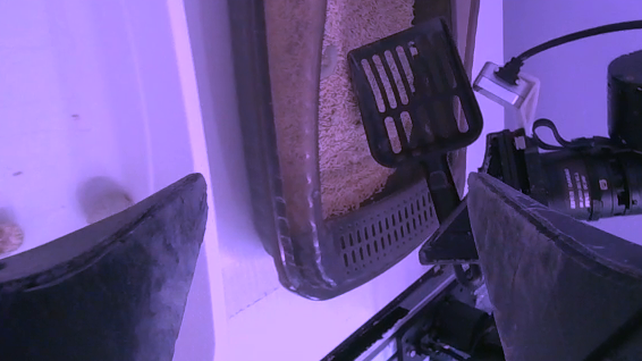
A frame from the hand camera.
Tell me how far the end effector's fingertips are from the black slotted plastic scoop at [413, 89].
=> 25.4 cm
